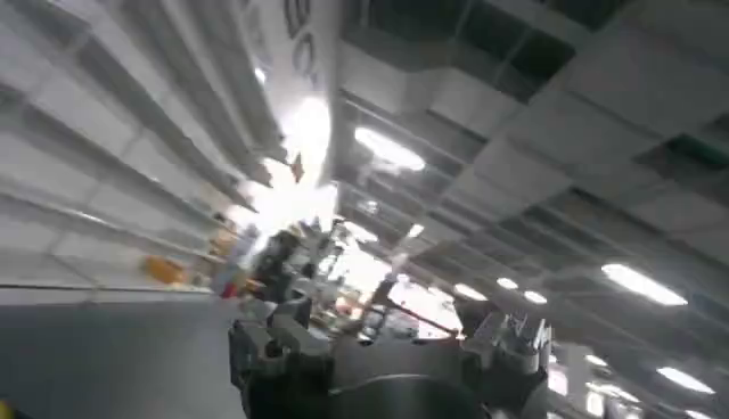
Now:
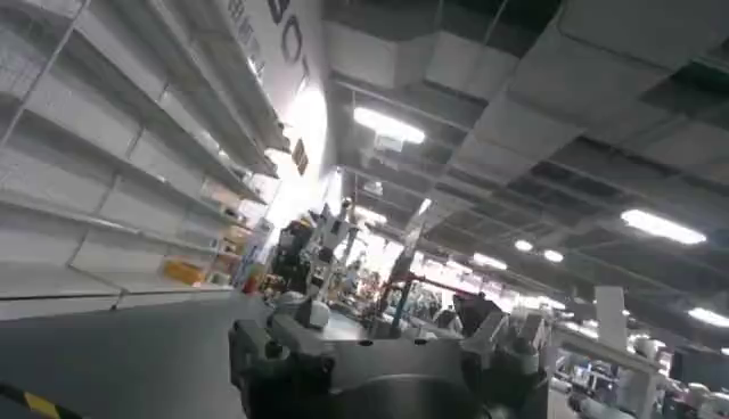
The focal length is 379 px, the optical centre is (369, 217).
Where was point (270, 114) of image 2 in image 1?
[272, 125]
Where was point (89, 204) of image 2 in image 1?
[76, 197]
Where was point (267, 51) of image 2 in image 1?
[277, 63]
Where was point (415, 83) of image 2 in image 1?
[419, 112]
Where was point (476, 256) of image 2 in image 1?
[460, 287]
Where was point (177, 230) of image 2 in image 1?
[162, 229]
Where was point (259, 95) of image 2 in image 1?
[263, 105]
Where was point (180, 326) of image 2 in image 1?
[150, 328]
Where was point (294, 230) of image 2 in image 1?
[282, 239]
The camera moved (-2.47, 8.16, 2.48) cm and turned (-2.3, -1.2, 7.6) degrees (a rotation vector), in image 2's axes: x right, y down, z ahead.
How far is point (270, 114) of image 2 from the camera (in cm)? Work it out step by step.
In image 1: (272, 125)
Lens distortion: small
With the camera's turn undone = (272, 125) rotated by (2.3, 1.2, -7.6) degrees = (267, 123)
Disparity in y = 123 - 114 = 9 px, too small to triangulate
Depth: about 325.0 cm
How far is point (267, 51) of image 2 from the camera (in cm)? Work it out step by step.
In image 1: (277, 63)
Lens distortion: small
With the camera's turn undone = (277, 63) rotated by (2.3, 1.2, -7.6) degrees = (263, 59)
Disparity in y = 59 - 51 = 8 px, too small to triangulate
Depth: about 347.5 cm
